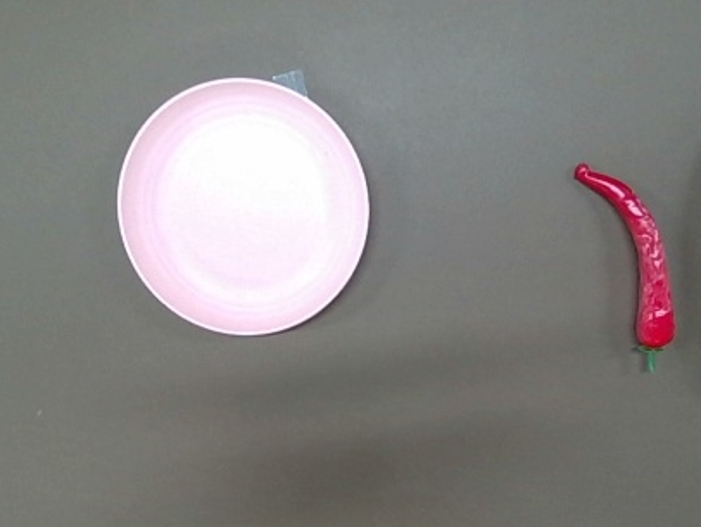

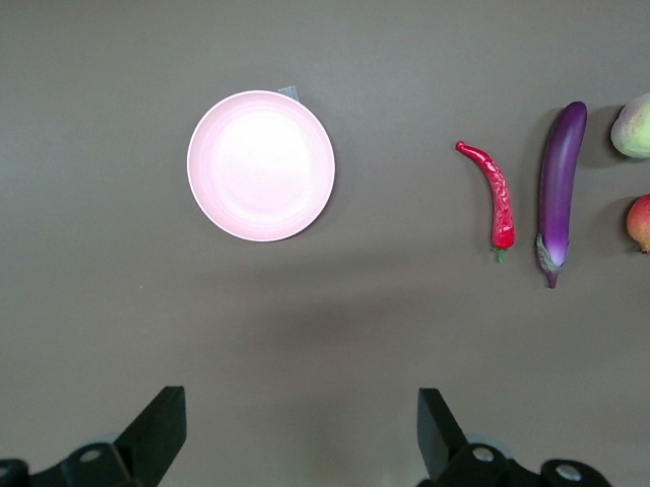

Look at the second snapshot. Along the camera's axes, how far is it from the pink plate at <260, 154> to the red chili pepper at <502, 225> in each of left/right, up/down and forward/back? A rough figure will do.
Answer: 0.33 meters to the right / 0.10 meters down / 0.00 meters forward
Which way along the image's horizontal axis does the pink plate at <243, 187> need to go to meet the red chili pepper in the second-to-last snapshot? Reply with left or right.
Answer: right
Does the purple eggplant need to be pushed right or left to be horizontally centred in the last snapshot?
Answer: left
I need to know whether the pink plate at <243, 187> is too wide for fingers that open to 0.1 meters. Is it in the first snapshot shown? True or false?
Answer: true
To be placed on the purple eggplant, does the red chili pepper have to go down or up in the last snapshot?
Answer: up
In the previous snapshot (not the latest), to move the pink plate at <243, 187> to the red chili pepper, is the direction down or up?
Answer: down
